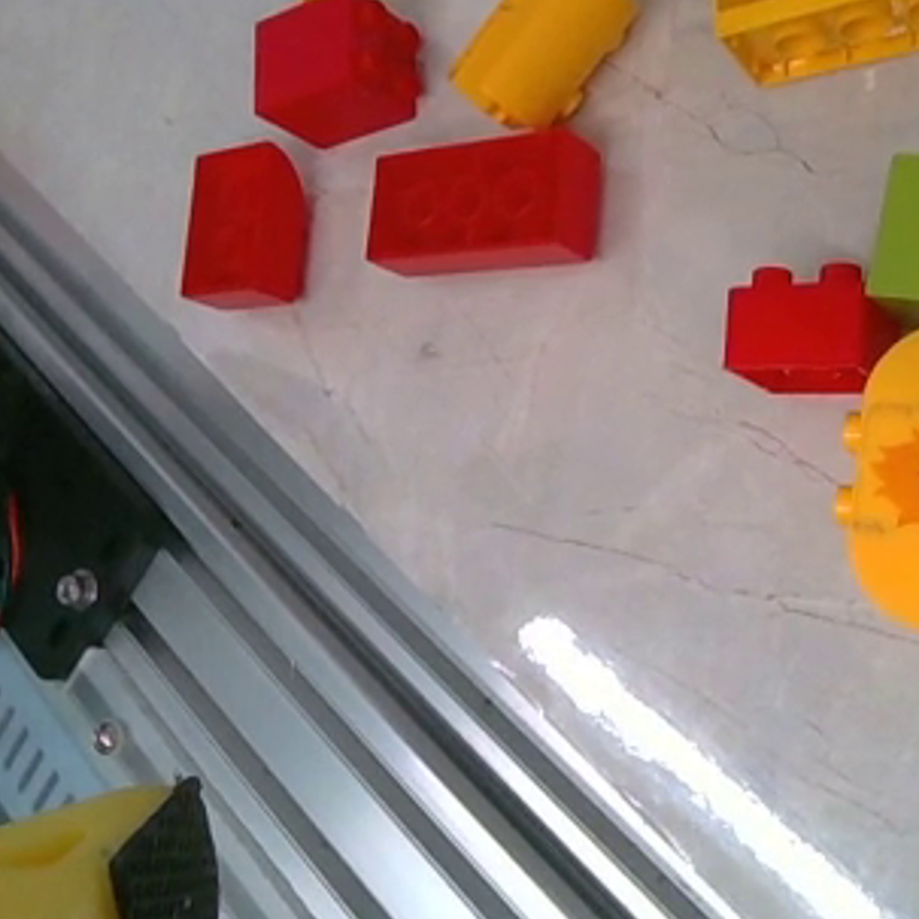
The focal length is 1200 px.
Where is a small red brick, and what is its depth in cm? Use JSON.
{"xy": [808, 326], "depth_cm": 26.0}
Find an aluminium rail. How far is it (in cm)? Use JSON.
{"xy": [359, 665], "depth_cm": 34.3}
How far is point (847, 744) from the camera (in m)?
0.269
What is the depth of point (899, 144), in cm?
28.9
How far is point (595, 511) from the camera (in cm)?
31.2
